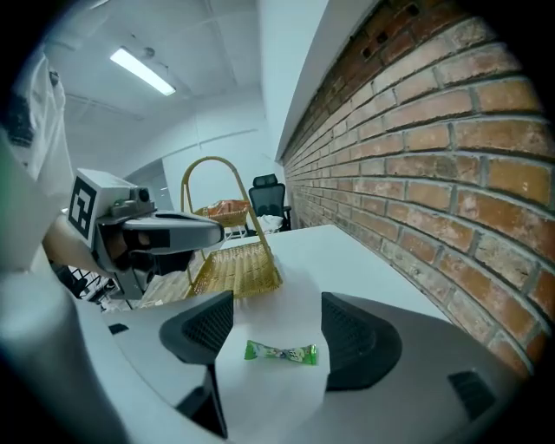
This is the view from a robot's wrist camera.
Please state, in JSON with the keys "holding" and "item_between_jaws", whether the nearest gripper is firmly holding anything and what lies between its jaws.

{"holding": false, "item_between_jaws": "small green wrapped item"}

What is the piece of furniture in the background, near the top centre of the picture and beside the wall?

It is a dark office chair.

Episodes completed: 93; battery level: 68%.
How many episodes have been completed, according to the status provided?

A total of 93 episodes have been completed.

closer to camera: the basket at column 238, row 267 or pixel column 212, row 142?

The basket at column 238, row 267.

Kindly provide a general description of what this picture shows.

The picture shows a wide-angle view from a gripper over a white surface beside a brick wall, with a small green wrapped item between its jaws, a woven basket with a tall handle, and another gripper device at the left.

